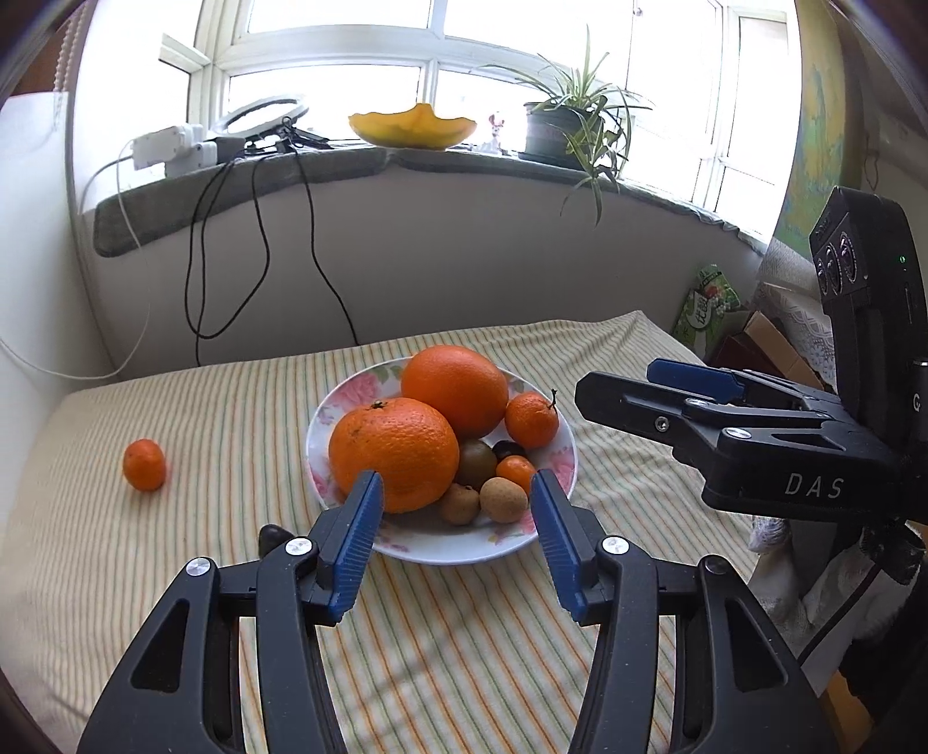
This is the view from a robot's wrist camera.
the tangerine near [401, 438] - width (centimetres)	6.9
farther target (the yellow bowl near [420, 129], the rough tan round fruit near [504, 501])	yellow bowl
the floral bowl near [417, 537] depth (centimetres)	17.9
